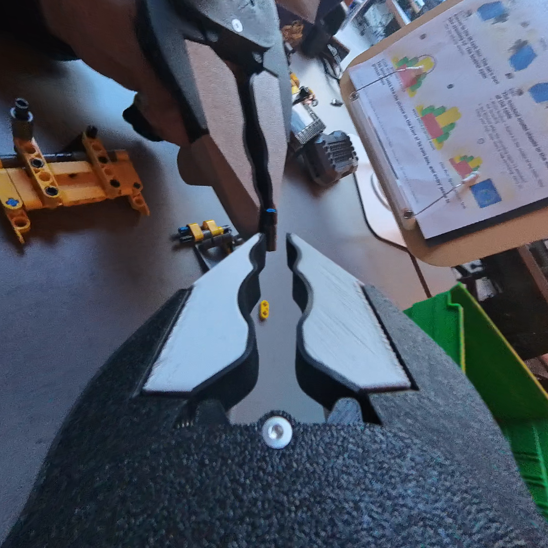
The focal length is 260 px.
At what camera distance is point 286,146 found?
0.162m

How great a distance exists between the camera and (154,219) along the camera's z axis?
202 millimetres

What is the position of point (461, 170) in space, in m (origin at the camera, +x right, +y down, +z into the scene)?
(0.235, -0.130, 0.319)

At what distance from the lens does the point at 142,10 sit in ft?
0.346

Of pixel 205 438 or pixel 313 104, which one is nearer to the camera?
pixel 205 438

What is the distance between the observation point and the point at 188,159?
15.8 cm

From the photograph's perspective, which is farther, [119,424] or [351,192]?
[351,192]

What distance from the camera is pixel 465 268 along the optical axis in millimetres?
2231

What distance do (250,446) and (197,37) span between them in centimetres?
16.0

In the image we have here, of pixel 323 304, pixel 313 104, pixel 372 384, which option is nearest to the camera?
pixel 372 384

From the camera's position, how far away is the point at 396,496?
0.045 m

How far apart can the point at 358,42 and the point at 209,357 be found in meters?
4.262

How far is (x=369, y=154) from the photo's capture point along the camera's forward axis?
0.365 meters

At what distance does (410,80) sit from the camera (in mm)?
349

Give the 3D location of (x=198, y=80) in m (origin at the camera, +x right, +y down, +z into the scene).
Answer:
(-0.035, -0.089, 0.119)

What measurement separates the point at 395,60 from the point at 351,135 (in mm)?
138

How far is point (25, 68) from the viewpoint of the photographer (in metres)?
0.183

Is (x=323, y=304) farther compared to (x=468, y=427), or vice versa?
(x=323, y=304)

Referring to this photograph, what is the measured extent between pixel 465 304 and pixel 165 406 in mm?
299

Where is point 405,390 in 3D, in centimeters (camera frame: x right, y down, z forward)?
(3.2, 2.8, 6.4)

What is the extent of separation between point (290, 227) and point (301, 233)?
0.64 inches

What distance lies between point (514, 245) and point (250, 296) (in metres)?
0.349

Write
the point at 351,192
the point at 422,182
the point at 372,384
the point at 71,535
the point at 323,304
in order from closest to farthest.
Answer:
the point at 71,535, the point at 372,384, the point at 323,304, the point at 422,182, the point at 351,192
